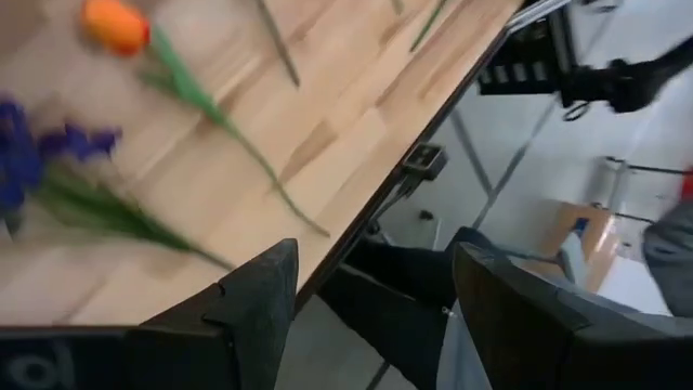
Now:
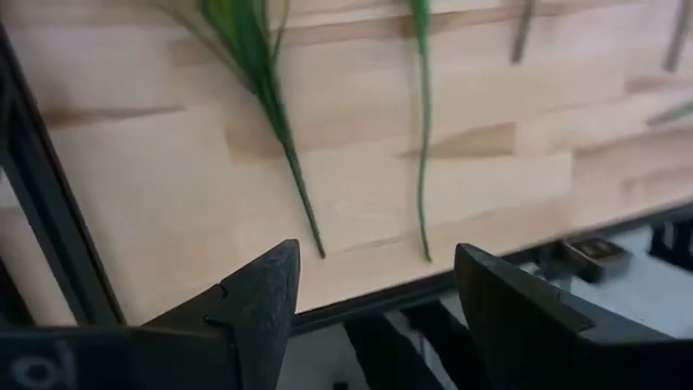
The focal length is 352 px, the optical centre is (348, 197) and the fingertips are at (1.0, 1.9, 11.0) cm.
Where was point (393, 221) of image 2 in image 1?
[289, 232]
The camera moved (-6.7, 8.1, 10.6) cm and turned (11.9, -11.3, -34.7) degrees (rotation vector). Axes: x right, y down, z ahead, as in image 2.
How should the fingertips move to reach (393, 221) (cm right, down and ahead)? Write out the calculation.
In image 1: (289, 232)
Lens distortion: small
Without the rotation = (289, 232) rotated by (-11.9, 11.3, 34.7) degrees = (323, 282)
Disparity in x = 323 - 393 = -70 px
Pixels from centre = 323 - 348 = -25 px
Depth = (focal length * move right - pixels from centre * move ahead) / disparity = (352 * (-6.7) - (-25) * 10.6) / (-70) = (-2358.4 - (-265)) / (-70) = -2093.4 / (-70) = 29.9 cm
Right of the camera = (x - centre x) * depth / focal length = (393 - 348) * 29.9 / 352 = 3.8 cm
Down from the camera = (y - centre y) * depth / focal length = (221 - 197) * 29.9 / 352 = 2.0 cm
Offset = (right, down, depth) - fingertips = (3.8, 2.0, 29.9) - (1.0, 1.9, 11.0) = (2.8, 0.1, 18.9) cm
Between the fingers? no
